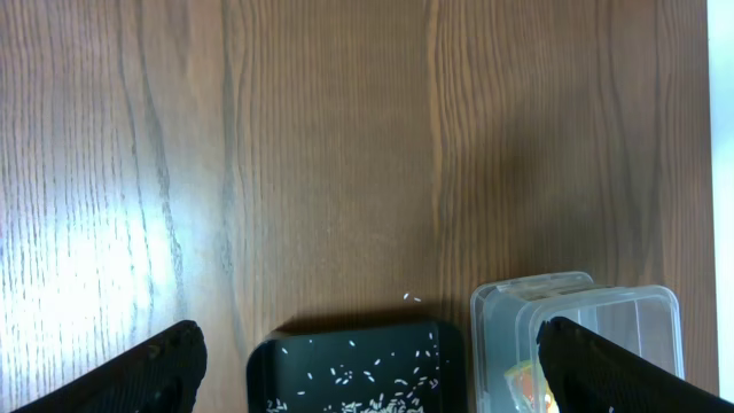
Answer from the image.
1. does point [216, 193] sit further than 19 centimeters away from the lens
yes
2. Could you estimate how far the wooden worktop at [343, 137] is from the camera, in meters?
0.353 meters
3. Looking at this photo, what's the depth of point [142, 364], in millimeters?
71 millimeters
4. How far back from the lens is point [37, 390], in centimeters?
30.3 centimeters
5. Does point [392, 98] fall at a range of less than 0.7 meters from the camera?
yes
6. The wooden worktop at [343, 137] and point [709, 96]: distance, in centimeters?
44.5 centimeters
